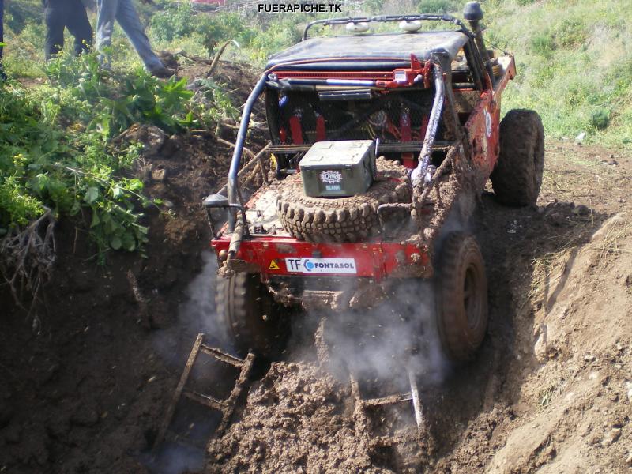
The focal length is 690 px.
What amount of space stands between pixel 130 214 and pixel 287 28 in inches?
459

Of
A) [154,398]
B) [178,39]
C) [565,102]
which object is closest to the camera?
[154,398]

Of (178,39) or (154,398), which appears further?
(178,39)

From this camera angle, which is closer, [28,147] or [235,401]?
[235,401]

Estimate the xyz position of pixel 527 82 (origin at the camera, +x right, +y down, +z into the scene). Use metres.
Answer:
(3.71, -2.71, 12.17)

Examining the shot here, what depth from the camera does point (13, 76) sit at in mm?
7160

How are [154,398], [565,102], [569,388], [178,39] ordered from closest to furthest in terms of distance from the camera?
[569,388] < [154,398] < [565,102] < [178,39]

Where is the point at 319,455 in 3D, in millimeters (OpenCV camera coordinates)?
(22, 1357, 4309)

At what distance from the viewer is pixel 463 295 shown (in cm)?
451

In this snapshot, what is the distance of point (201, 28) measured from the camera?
440 inches

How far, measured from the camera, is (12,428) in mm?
4559

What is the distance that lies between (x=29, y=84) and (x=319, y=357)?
474cm

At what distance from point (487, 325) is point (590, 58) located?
8397 mm

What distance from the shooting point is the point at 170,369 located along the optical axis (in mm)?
5242

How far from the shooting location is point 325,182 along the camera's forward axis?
14.0 feet

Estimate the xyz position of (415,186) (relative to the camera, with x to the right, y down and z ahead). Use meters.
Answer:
(0.60, -0.31, 4.18)

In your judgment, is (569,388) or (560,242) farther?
(560,242)

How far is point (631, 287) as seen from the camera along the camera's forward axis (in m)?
4.31

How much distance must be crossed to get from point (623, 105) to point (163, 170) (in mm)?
6870

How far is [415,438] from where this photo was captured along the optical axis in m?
4.34

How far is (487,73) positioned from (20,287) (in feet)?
13.5

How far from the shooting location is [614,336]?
411cm

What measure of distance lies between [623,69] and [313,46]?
23.4 ft
